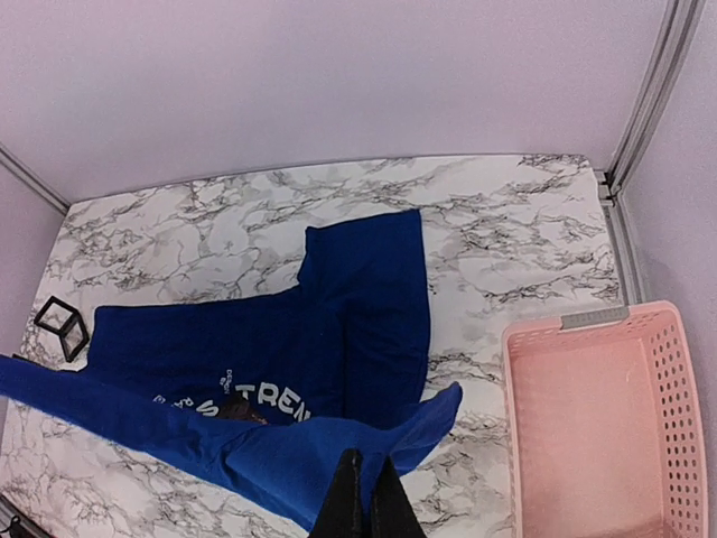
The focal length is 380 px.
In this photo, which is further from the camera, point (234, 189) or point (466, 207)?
point (234, 189)

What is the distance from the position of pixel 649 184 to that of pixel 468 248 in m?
0.301

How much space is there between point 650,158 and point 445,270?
355 millimetres

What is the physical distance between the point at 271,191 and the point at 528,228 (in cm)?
39.6

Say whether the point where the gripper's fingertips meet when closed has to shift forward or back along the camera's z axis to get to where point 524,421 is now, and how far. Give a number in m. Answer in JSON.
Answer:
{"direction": "forward", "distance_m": 0.282}

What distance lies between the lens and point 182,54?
423mm

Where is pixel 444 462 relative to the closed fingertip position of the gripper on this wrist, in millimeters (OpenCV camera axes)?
(92, 162, 285)

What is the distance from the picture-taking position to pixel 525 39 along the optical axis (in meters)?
0.367

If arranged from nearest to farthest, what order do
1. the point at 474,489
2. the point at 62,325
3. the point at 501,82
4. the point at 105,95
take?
the point at 474,489, the point at 501,82, the point at 105,95, the point at 62,325

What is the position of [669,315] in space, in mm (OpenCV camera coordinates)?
(332, 52, 315)

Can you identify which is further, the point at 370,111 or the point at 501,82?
the point at 370,111

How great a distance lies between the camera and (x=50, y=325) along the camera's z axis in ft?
1.966

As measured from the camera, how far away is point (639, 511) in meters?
0.290

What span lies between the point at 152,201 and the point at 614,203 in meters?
0.825

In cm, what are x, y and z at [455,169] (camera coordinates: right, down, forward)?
(14.2, -14.5, 54.4)

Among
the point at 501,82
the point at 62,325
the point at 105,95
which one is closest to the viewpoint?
the point at 501,82

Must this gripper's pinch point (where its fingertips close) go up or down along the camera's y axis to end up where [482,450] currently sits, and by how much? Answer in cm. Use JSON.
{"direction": "down", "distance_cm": 14.8}

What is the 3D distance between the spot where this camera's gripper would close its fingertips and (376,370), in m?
0.352

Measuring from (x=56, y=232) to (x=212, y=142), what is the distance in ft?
1.842

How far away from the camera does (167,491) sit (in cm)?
41.7

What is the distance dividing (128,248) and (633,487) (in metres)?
0.862

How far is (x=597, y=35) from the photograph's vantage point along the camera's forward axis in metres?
0.333

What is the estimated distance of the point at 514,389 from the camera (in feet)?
1.289

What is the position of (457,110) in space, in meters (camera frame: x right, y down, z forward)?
(0.134, -0.215, 0.483)

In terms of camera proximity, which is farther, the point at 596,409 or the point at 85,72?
the point at 85,72

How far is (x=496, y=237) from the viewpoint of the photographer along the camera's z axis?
1.587 ft

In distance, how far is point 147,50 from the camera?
41.3cm
